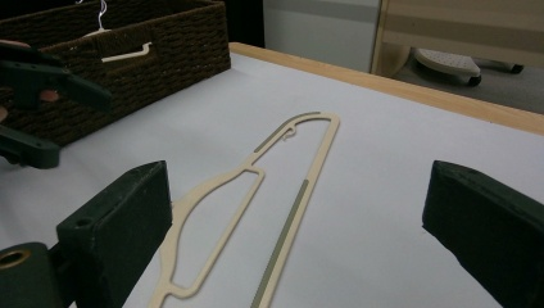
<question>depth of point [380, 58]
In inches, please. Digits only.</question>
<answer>58.5</answer>
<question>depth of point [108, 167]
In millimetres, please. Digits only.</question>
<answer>345</answer>
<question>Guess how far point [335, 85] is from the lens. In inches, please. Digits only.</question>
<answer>18.5</answer>
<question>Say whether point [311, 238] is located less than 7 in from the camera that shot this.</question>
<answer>No.</answer>
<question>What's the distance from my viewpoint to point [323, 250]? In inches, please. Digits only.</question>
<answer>9.4</answer>
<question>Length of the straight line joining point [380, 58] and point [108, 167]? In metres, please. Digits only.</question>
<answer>1.482</answer>
